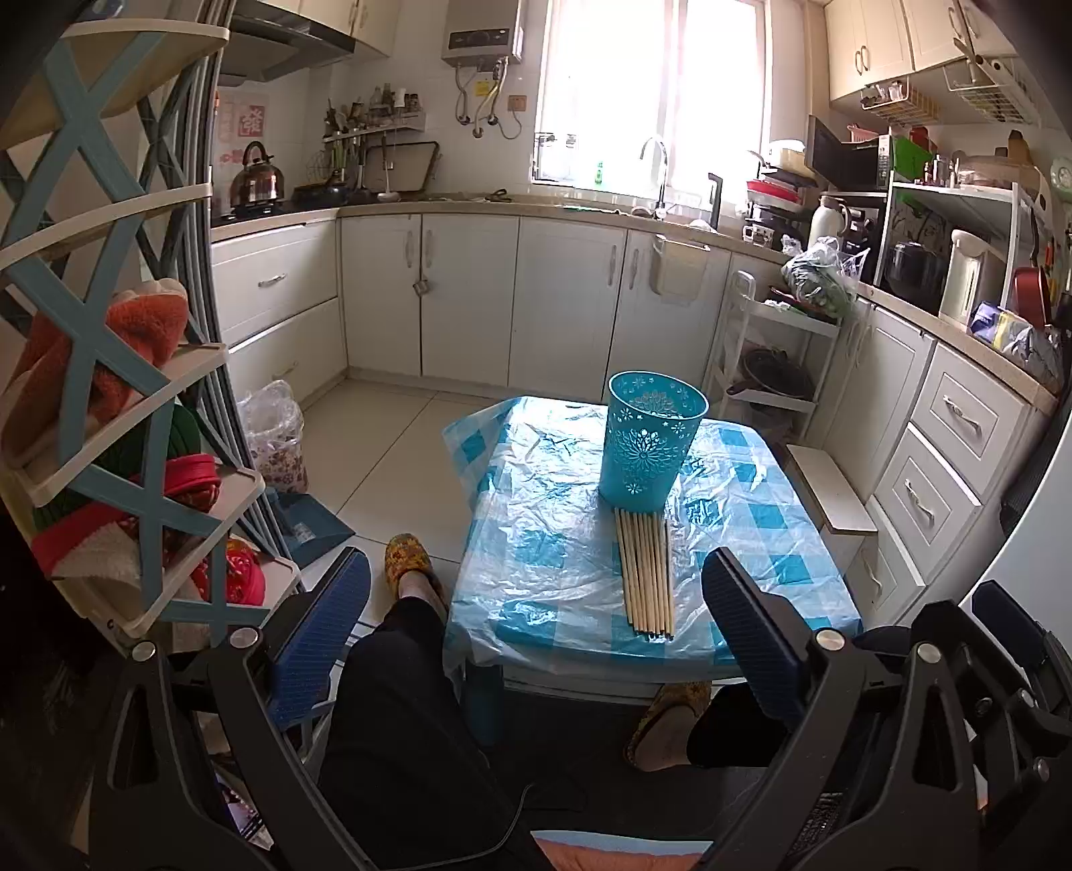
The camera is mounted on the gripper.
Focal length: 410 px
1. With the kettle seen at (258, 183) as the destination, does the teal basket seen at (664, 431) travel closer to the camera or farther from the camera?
Farther.
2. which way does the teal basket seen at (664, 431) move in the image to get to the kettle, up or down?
Up.
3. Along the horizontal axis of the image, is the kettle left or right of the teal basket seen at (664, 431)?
Left.
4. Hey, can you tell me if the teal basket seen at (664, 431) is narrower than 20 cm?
Yes.
